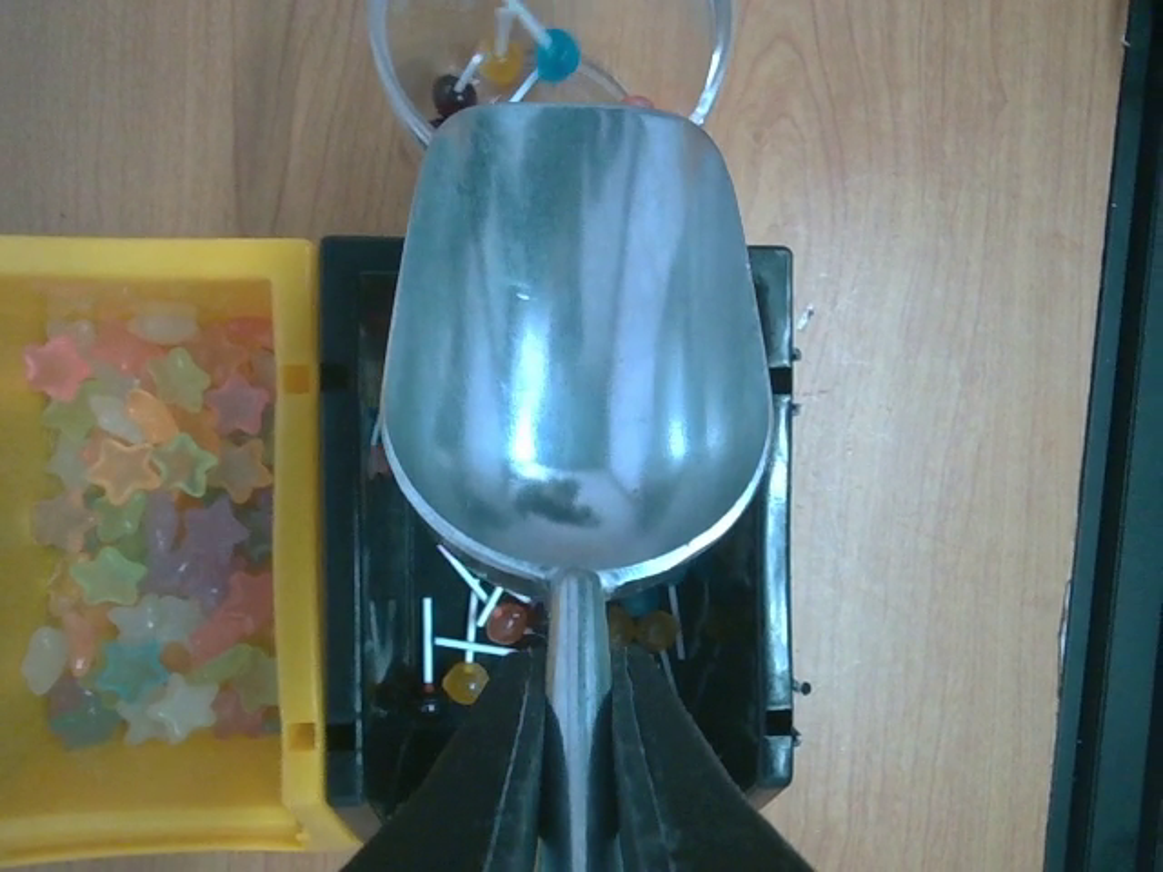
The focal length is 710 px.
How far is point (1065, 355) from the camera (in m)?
0.27
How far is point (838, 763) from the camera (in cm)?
26.6
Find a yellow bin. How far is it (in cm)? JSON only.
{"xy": [204, 794], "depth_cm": 21.1}
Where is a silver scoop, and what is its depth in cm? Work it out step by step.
Pixel: (575, 435)
Endpoints: (402, 486), (755, 486)
Apparent size = 755 − 402 = 353 px
Physical size ≈ 5.1 cm
Depth = focal length × physical size ÷ apparent size = 710 × 5.1 ÷ 353 = 10.3 cm
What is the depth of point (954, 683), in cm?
26.9
